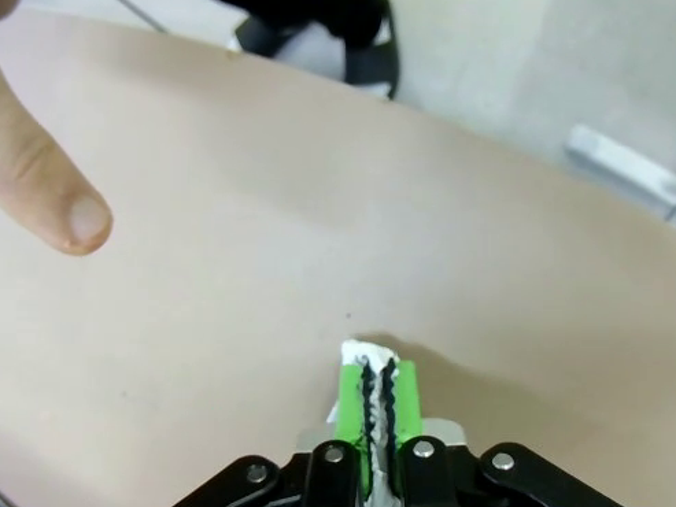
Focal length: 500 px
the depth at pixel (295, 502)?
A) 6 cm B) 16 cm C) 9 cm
C
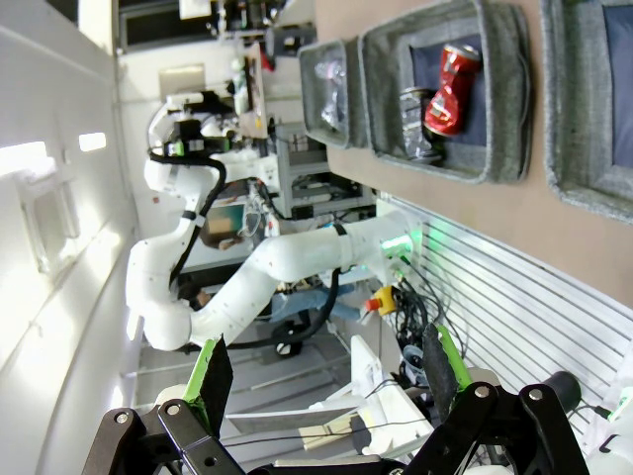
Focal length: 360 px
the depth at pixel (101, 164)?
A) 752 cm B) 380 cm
B
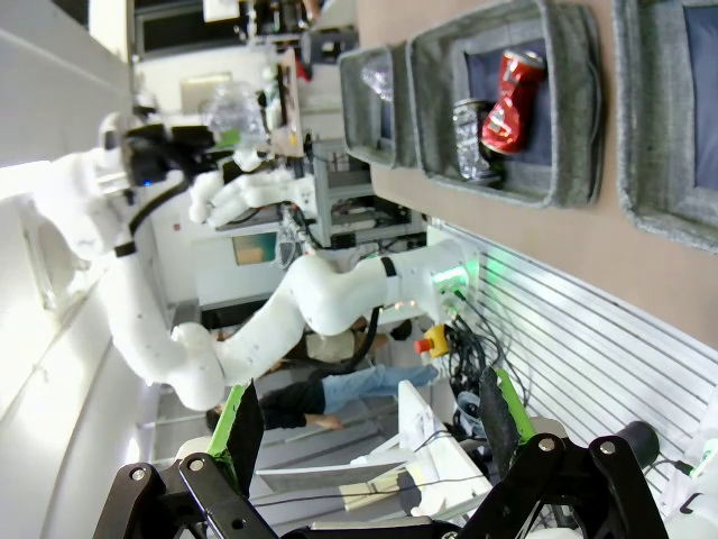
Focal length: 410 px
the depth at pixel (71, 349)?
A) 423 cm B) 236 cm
B
